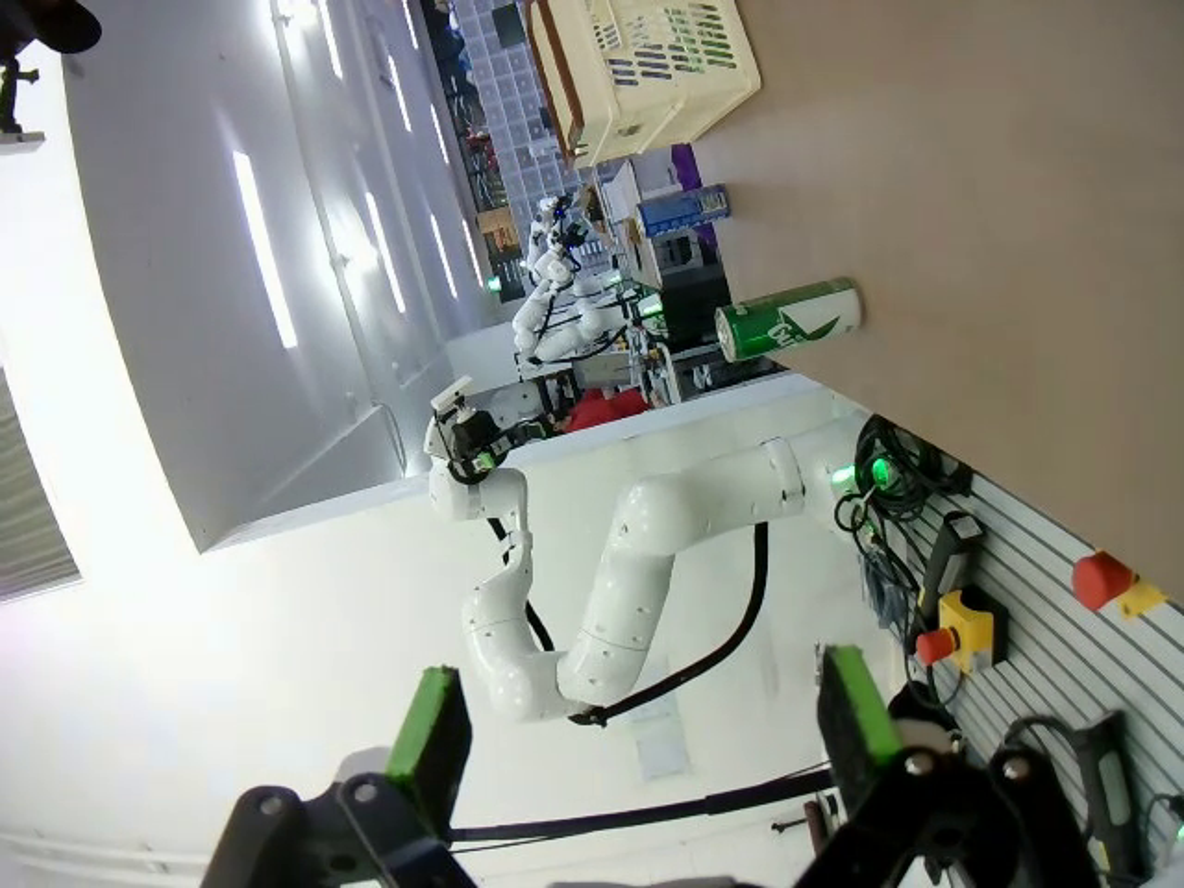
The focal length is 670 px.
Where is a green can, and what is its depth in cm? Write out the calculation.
Pixel: (790, 317)
Edge pixels: (783, 293), (796, 345)
Span in the image = √((796 − 783)² + (345 − 293)²) = 54 px
True span ≈ 4.9 cm
Distance = focal length × true span ÷ span in the image = 670 × 4.9 ÷ 54 = 60.8 cm
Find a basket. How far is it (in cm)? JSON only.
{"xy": [648, 54], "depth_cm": 59.7}
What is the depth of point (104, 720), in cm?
215.0
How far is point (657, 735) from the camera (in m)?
2.084
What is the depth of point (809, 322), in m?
0.573
